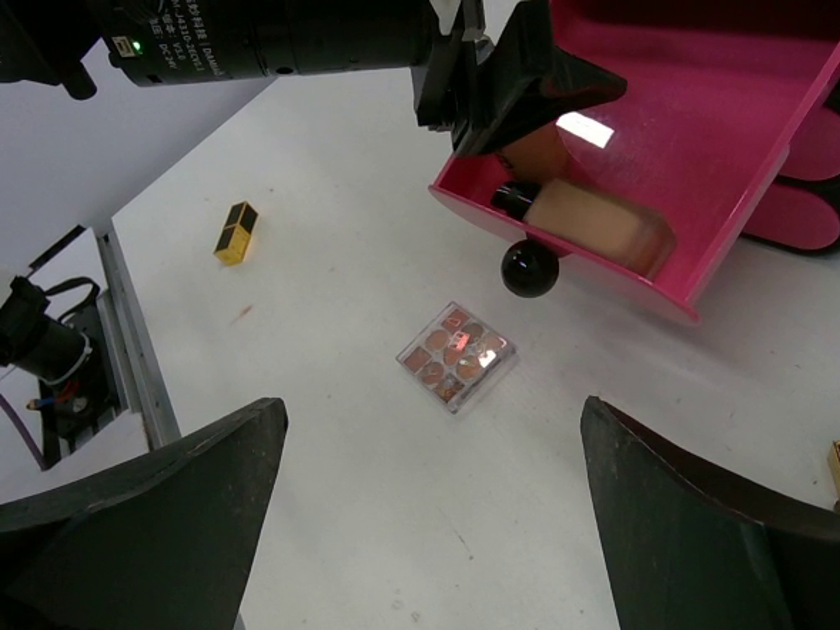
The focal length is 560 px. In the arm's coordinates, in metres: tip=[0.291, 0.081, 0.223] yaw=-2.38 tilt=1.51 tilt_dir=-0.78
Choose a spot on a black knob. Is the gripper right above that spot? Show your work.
Black knob: pixel (531, 267)
Spot straight below the gripper: (586, 585)
Gap right in the image ≈ 0.012 m, after correcting for the viewing angle (in raw pixels, the point is left of the landing spot)
Gap up in the image ≈ 0.128 m
Image right, in the arm's axes = (cos(yaw), sin(yaw)) = (cos(-2.38), sin(-2.38)) = (-0.724, -0.690)
Image up, in the arm's axes = (-sin(yaw), cos(yaw)) = (0.690, -0.724)
Move = gap right * image right + gap up * image up = 0.012 * (-0.724, -0.690) + 0.128 * (0.690, -0.724) = (0.080, -0.101) m
Target = tip + move = (0.291, 0.081) + (0.080, -0.101) = (0.371, -0.020) m
Length of the move = sqrt(0.080^2 + (-0.101)^2) = 0.129 m
Lined up (within 0.02 m)? 0.129 >= 0.02, so no
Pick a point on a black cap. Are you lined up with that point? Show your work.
Black cap: pixel (515, 195)
Spot straight below the gripper: (586, 585)
Gap right in the image ≈ 0.009 m, after correcting for the viewing angle (in raw pixels, the point is left of the landing spot)
Gap up in the image ≈ 0.174 m
Image right, in the arm's axes = (cos(yaw), sin(yaw)) = (cos(-2.38), sin(-2.38)) = (-0.724, -0.690)
Image up, in the arm's axes = (-sin(yaw), cos(yaw)) = (0.690, -0.724)
Move = gap right * image right + gap up * image up = 0.009 * (-0.724, -0.690) + 0.174 * (0.690, -0.724) = (0.114, -0.132) m
Target = tip + move = (0.291, 0.081) + (0.114, -0.132) = (0.405, -0.051) m
Length of the move = sqrt(0.114^2 + (-0.132)^2) = 0.174 m
Lined up (within 0.02 m)? 0.174 >= 0.02, so no
